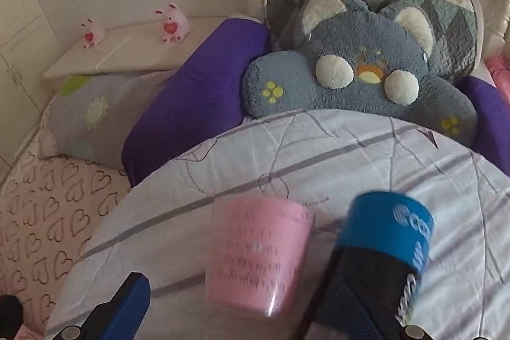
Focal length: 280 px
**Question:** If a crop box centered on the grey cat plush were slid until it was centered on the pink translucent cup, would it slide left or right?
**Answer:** left

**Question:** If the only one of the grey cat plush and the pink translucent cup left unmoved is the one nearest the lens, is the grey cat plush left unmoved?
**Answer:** no

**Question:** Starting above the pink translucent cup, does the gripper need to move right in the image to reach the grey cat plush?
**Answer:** yes

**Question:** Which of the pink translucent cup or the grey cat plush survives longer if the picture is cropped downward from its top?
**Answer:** the pink translucent cup

